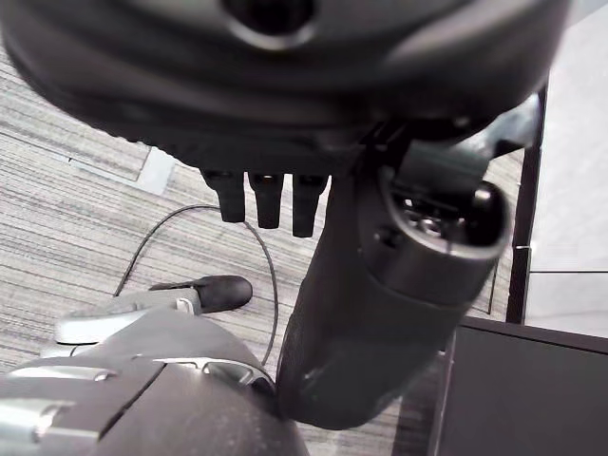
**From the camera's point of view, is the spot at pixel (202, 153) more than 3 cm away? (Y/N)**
Y

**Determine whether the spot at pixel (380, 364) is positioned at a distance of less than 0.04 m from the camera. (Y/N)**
N

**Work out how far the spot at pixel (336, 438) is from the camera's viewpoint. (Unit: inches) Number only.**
24.2

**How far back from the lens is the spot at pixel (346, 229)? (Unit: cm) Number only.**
6.1

